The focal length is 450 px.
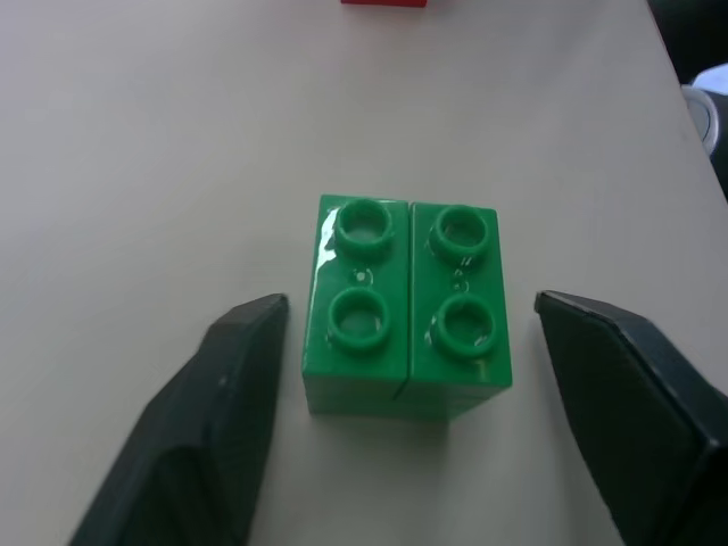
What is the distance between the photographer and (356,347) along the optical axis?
0.071 m

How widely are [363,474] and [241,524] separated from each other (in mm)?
26

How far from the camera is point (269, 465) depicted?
8.7 centimetres

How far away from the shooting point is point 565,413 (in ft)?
0.281

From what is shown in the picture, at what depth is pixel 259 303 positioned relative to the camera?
9.3 centimetres

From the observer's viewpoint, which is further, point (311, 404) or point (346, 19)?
point (346, 19)

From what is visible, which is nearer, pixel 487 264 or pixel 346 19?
pixel 487 264

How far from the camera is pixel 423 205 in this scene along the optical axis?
8.8 centimetres

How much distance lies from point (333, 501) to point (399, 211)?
0.187ft

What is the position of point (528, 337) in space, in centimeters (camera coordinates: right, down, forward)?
(3.7, 1.4, 10.2)

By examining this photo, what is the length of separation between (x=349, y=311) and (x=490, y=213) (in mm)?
33

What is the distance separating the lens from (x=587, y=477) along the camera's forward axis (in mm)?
88

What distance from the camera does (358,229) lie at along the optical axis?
87 mm

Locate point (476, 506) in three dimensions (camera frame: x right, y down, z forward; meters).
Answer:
(0.022, 0.045, 0.086)

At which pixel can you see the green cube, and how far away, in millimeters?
[404,305], 78 millimeters

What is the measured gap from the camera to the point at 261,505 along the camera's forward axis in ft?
0.275
